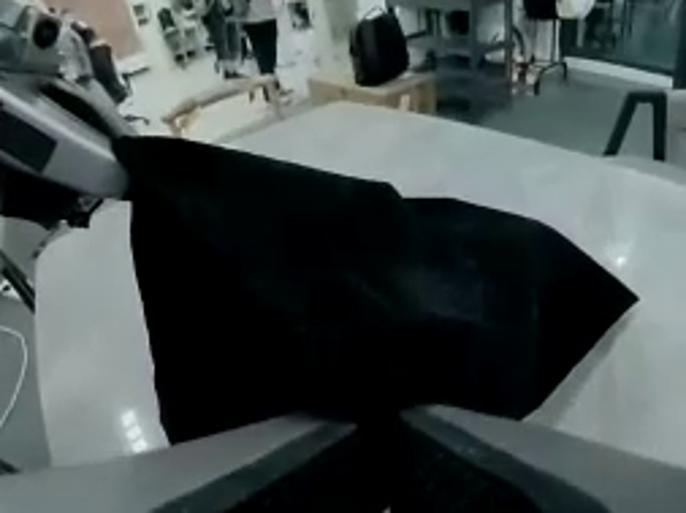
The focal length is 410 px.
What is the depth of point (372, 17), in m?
2.155
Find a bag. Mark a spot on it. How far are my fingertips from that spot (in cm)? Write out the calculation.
Where the fingertips would meet: at (365, 395), depth ≈ 10.7 cm
Bag: at (378, 42), depth ≈ 217.8 cm
Forward = object depth - fingertip depth = 217.8 - 10.7 = 207.1 cm
Right of the fingertips ≈ -6.4 cm
Down from the fingertips ≈ -94.3 cm
Distance = sqrt(forward^2 + right^2 + down^2) = sqrt(207.1^2 + (-6.4)^2 + (-94.3)^2) = 227.6 cm
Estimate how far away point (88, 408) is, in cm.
29.7
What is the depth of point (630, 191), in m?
0.465
